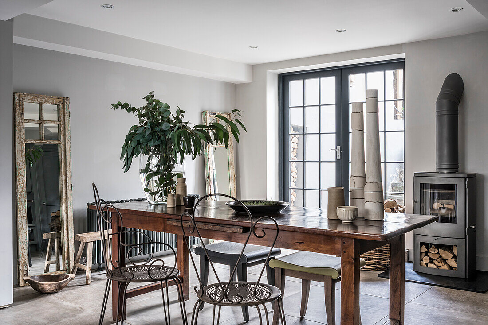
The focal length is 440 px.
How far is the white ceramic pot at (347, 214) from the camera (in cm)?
243.9
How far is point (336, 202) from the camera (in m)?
2.598
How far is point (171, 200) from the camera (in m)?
3.285
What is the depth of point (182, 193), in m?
3.369
